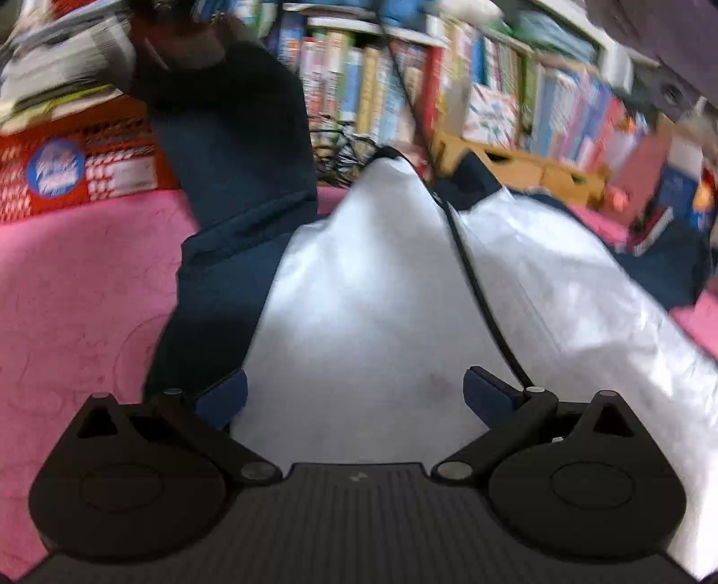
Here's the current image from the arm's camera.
Which would the camera see as farther away: the pink cloth at pixel (81, 279) or the red crate at pixel (81, 171)? -> the red crate
Of the wooden drawer box at pixel (516, 157) and the point at (516, 349), which sits deeper in the scene? -> the wooden drawer box at pixel (516, 157)
How far into the scene is the point at (573, 322), counting from the camera (centimetres)? A rough figure will do. -> 23 cm
Could you work out the distance between the wooden drawer box at pixel (516, 157) and the point at (220, 445) (centimetres)? A rough figure will do. -> 61 cm
Estimate how far from the lens the point at (238, 473) is. In centimetres, please. A rough figure will do. -> 6 cm
How far does the camera sit from the point at (80, 382) (centimetres)? A rough figure will do. -> 14 cm
